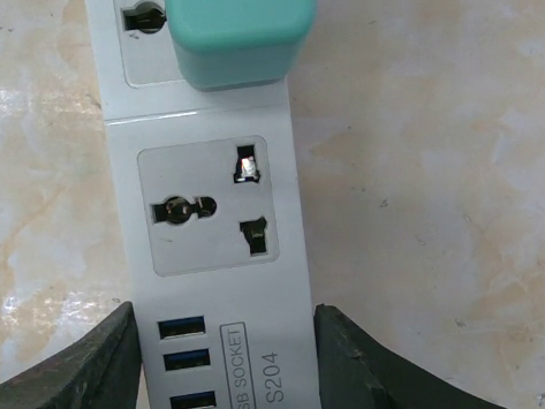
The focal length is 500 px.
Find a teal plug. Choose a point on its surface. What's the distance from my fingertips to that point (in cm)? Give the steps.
Where the fingertips would meet: at (234, 314), depth: about 14.9 cm
Teal plug: at (239, 8), depth: about 8.1 cm
Ahead = object depth - fingertip depth = 8.1 - 14.9 = -6.8 cm
Right of the fingertips: about 0.2 cm
Down from the fingertips: about -5.9 cm
Straight-line distance = sqrt(ahead^2 + right^2 + down^2) = sqrt((-6.8)^2 + 0.2^2 + (-5.9)^2) = 9.0 cm
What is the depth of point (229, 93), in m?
0.127
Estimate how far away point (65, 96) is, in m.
0.155
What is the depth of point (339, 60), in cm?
15.8
